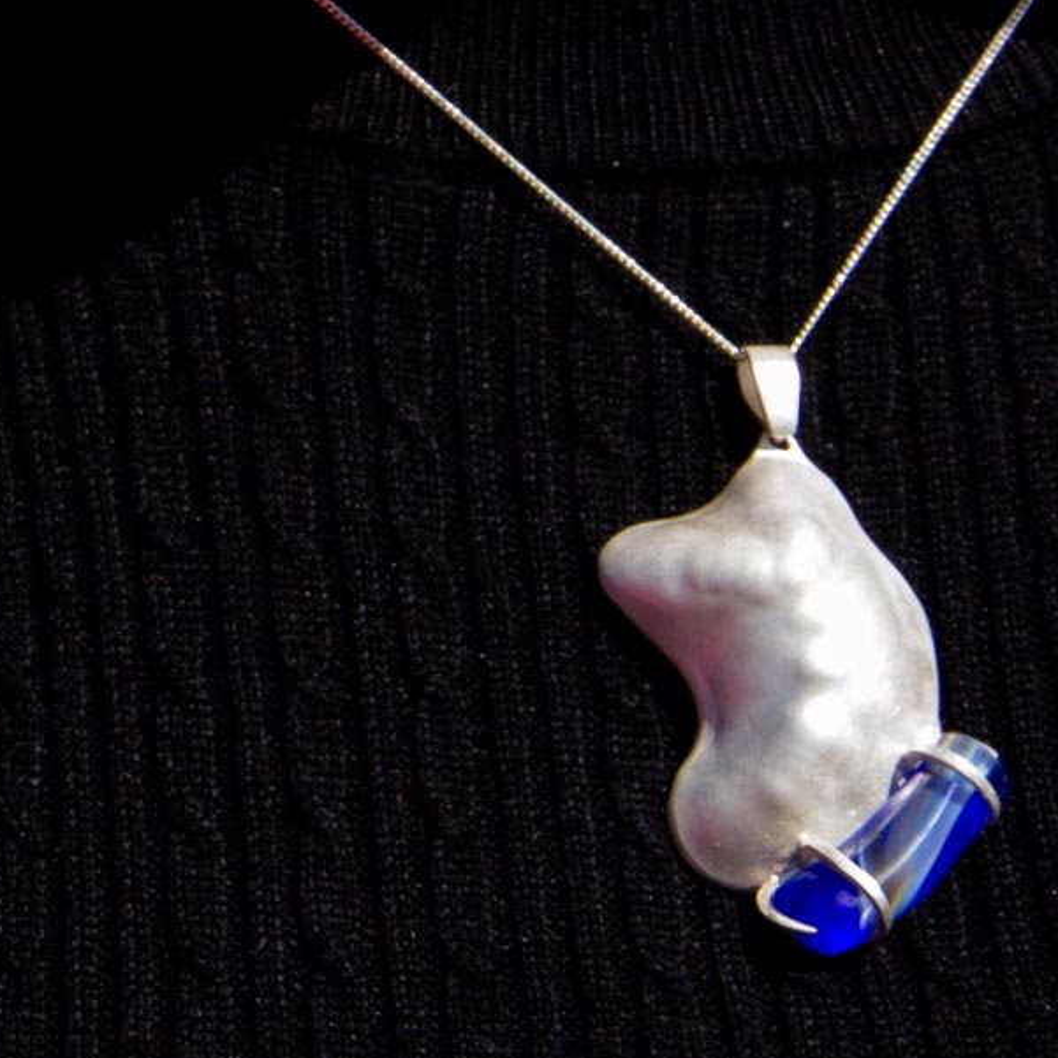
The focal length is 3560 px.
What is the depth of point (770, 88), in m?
0.403
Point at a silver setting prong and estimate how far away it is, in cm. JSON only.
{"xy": [953, 768], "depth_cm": 37.3}
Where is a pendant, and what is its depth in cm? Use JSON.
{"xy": [800, 690], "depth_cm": 37.4}
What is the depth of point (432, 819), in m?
0.378
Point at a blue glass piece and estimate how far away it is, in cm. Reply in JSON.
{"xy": [895, 851], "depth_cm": 37.2}
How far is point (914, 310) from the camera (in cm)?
40.2
